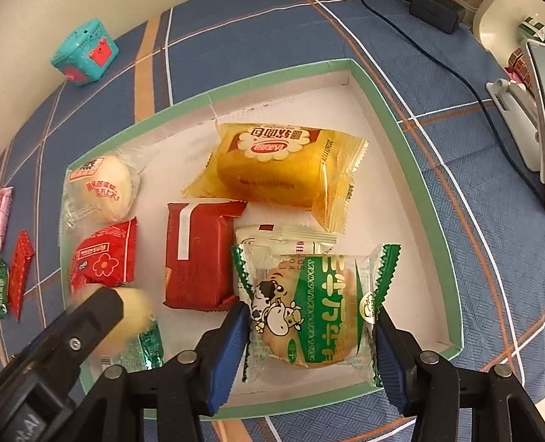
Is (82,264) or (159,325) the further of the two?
(159,325)

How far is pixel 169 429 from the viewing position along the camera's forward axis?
0.046 metres

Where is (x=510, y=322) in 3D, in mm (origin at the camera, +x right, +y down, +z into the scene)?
(183, 77, 129)

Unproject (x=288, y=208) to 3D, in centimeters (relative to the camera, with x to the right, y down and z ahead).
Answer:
(1.1, -0.8, 17.2)

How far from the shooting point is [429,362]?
0.214ft

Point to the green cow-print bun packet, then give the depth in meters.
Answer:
[316,313], 0.099 meters

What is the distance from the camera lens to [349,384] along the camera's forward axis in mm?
137

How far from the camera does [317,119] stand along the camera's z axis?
19.7 centimetres

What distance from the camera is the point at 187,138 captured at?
0.214m

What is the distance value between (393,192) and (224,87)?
155mm

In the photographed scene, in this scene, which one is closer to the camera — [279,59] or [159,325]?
[159,325]

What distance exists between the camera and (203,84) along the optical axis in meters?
0.231

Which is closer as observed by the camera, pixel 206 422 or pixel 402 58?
pixel 206 422

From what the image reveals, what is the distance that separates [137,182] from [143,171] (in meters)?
0.017

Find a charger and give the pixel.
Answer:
[433, 8]

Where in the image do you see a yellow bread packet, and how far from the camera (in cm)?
(281, 163), 13.8 cm

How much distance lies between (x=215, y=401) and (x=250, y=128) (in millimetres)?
143

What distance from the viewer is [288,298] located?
0.340ft

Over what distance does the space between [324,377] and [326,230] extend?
0.099m

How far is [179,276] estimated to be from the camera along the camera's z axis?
0.512 feet
